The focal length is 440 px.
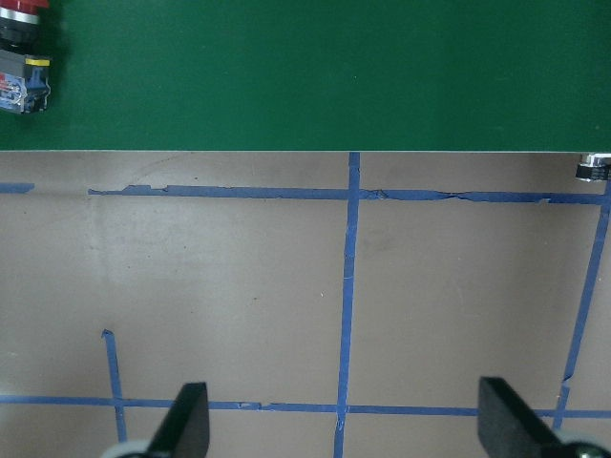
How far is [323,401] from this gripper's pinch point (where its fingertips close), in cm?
34.6

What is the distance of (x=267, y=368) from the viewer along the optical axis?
1.543ft

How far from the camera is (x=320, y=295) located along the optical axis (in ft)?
1.458

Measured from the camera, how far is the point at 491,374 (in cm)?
46.7

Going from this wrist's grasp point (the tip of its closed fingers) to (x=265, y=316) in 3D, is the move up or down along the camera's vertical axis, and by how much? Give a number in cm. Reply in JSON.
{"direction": "down", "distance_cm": 3.1}

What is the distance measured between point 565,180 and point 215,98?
0.319 m

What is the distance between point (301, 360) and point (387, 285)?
0.121 m

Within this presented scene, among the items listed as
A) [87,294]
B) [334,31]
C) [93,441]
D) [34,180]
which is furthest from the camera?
[93,441]

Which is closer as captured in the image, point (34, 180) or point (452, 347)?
point (34, 180)

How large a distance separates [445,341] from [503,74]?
266mm

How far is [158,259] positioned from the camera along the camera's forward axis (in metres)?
0.437

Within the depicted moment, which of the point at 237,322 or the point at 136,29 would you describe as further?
the point at 237,322

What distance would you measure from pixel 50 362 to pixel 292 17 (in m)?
0.426

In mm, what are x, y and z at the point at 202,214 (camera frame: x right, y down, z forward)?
(-99, -14, 422)

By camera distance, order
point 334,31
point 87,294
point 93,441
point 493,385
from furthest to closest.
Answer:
1. point 93,441
2. point 87,294
3. point 334,31
4. point 493,385

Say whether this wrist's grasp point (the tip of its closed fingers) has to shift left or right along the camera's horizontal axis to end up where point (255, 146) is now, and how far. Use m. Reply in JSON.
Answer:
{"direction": "left", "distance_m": 0.050}

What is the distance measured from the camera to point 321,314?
451 mm

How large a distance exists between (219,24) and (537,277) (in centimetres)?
36.6

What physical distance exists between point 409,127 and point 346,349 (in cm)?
24.5

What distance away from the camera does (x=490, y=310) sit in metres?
0.446

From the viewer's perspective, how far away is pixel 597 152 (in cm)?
32.5

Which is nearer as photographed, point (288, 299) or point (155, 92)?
point (155, 92)

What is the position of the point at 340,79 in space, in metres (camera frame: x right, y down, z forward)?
(0.023, -0.107, 0.317)

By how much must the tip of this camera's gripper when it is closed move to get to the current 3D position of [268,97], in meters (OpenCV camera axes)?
(-0.040, -0.153, 0.161)

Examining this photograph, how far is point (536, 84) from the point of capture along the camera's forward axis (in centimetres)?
31.6

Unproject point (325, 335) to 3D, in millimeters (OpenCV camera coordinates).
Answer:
(18, 110, 457)

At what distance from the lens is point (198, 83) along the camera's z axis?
0.320 meters
